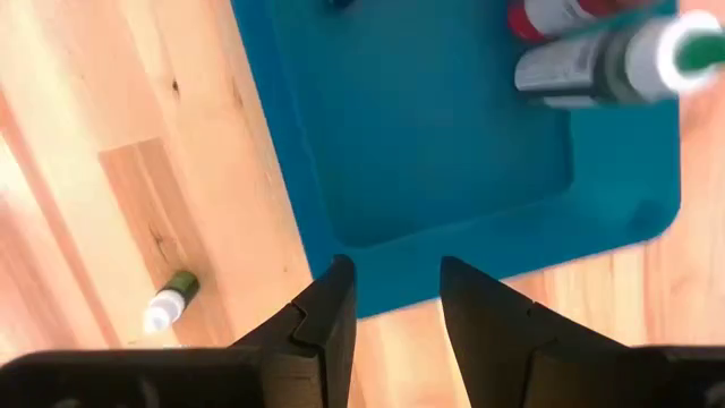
Question: If a tool must reach the tiny white-capped bottle at column 170, row 302 from the side not facing the pink-labelled bottle at column 542, row 18, is that left or right, from the camera's view?
Answer: left

Question: If the camera photo were rotated 180 degrees, which side of the pink-labelled bottle at column 542, row 18 would the tiny white-capped bottle at column 170, row 302 appear on: left or right?
Answer: right

